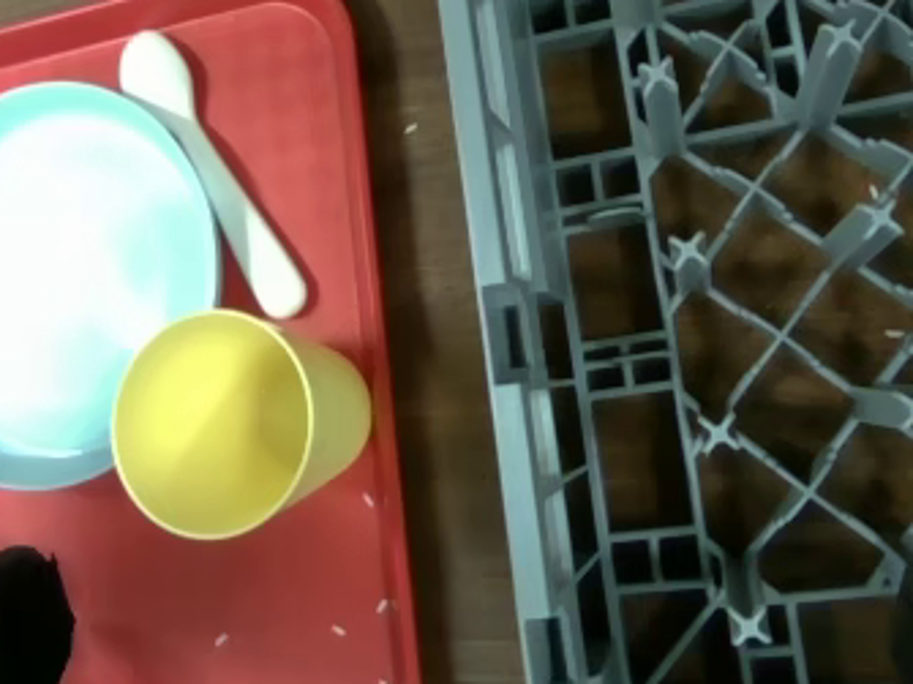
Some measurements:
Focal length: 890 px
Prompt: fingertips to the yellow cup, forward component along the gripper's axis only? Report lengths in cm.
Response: ~23.4 cm

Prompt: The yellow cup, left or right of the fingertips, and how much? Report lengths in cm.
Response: Left by 9.5 cm

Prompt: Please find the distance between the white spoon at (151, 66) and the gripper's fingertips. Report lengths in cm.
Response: ~36.5 cm

